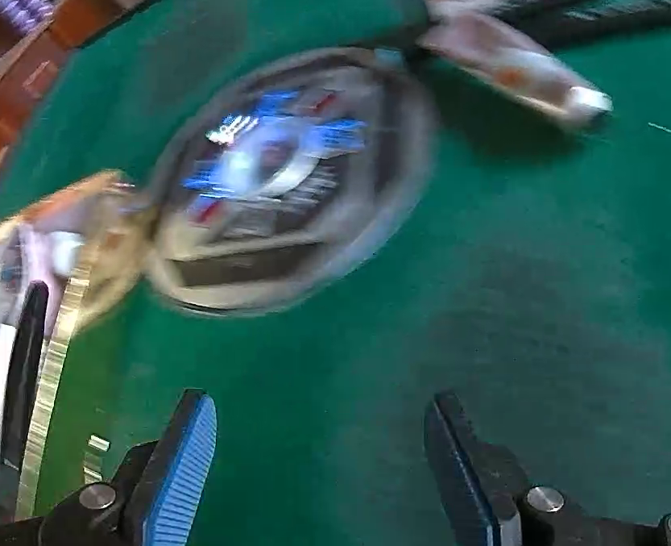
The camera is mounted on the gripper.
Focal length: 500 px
From where the picture was taken, the spot at pixel (545, 489) is about 75 millimeters away.
The range from the camera to the spot at pixel (659, 360) is 143 millimeters.
The camera's distance to the spot at pixel (221, 292) comes out to 245 millimeters.
The distance from the camera to the spot at pixel (395, 369) is 187 millimeters.
